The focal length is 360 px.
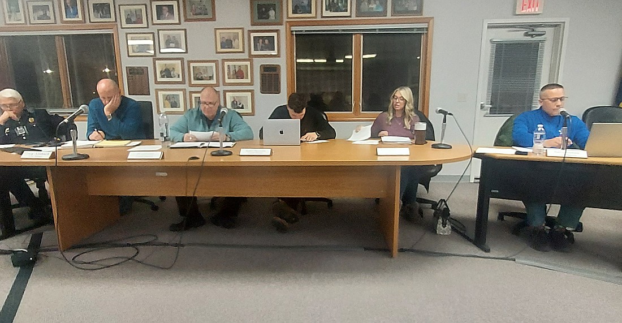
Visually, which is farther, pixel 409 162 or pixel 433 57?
pixel 433 57

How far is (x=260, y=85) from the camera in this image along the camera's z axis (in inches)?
158

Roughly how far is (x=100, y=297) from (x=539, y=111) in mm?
2935

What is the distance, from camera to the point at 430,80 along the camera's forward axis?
3.88m

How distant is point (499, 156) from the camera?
2.09 meters

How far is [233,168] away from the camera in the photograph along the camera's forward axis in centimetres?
224

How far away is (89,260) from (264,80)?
2480mm

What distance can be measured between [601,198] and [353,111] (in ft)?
8.20

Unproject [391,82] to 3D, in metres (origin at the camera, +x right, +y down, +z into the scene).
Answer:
(0.89, -0.88, 4.05)

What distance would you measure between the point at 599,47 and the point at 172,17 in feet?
14.6

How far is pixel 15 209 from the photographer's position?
317cm

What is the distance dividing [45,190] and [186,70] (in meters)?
1.80

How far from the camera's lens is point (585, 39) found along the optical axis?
3.69 metres

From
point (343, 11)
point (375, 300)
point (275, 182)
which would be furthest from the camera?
point (343, 11)

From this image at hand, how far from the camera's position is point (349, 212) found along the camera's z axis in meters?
3.00

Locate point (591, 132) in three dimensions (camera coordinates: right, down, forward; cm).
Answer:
(157, -16, 203)

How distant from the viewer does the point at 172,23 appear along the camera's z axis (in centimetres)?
392

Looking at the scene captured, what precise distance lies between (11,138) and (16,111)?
227 mm

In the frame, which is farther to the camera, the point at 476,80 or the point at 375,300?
the point at 476,80

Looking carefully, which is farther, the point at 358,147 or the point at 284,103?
the point at 284,103

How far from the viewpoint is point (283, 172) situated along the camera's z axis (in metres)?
2.21

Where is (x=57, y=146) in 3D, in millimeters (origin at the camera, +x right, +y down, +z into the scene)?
(-1716, -99, 2457)

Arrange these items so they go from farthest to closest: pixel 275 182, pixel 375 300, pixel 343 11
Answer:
pixel 343 11
pixel 275 182
pixel 375 300
